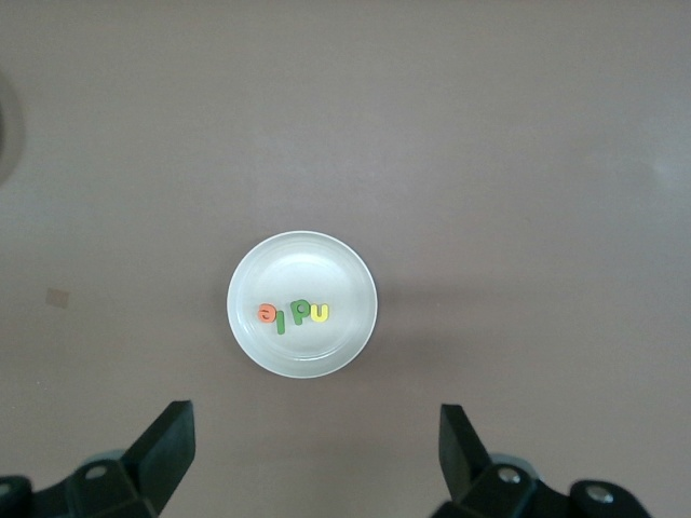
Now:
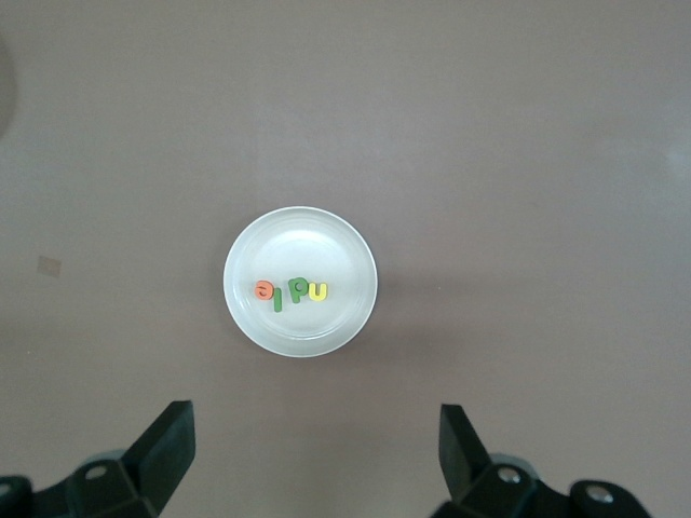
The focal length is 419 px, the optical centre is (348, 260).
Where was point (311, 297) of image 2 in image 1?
[313, 318]
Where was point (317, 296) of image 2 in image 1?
[319, 317]
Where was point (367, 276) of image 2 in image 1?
[367, 296]
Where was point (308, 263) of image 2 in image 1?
[309, 285]
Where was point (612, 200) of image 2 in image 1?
[603, 212]
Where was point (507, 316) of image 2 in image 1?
[506, 330]
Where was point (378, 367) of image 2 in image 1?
[381, 385]
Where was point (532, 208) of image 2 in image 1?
[525, 224]
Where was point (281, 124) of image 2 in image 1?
[278, 152]
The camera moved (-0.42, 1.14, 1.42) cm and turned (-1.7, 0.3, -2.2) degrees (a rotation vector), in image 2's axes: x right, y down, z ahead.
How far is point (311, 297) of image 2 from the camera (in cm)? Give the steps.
Match in image 1: (313, 318)
Lens distortion: small
Without the rotation = (313, 318) rotated by (1.7, -0.3, 2.2) degrees = (309, 304)
Shift in y = 304 - 297 = 7 px, too small to triangulate
Depth ≈ 55.7 cm
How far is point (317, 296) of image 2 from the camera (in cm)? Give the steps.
Match in image 1: (319, 317)
Lens distortion: small
Without the rotation = (319, 317) rotated by (1.7, -0.3, 2.2) degrees = (315, 303)
Shift in y = 303 - 296 = 7 px, too small to triangulate
Depth ≈ 55.6 cm
